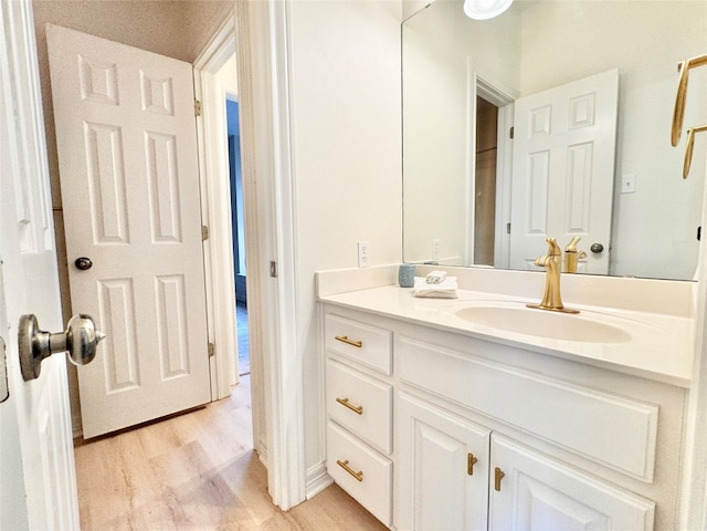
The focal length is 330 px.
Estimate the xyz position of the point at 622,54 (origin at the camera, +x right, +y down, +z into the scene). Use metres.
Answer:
(0.89, -0.70, 1.08)

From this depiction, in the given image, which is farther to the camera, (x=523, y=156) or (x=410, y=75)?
(x=410, y=75)

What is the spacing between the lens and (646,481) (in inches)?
22.9

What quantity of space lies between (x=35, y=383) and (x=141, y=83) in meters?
1.88

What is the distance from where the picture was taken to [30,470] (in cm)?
30

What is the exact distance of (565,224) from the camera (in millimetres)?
1215

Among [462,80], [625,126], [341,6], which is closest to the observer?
[625,126]

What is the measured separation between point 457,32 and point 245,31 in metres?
0.95

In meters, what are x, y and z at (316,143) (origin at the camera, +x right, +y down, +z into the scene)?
(-0.14, -0.46, 1.24)

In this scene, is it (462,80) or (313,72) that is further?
(462,80)

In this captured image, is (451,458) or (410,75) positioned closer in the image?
(451,458)

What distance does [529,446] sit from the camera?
2.40ft

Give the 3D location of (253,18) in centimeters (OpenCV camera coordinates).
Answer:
(-36, -89, 118)

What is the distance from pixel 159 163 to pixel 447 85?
156 cm

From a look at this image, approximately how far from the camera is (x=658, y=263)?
3.31 ft

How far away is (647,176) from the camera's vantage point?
3.42 feet

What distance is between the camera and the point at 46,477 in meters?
0.39

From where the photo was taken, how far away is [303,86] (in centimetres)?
119

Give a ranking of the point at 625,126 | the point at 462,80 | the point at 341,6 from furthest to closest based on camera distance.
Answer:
the point at 462,80, the point at 341,6, the point at 625,126

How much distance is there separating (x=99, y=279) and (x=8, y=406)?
174 centimetres

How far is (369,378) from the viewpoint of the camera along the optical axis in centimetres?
110

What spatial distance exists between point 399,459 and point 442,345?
16.7 inches

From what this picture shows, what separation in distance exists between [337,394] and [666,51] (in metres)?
1.55
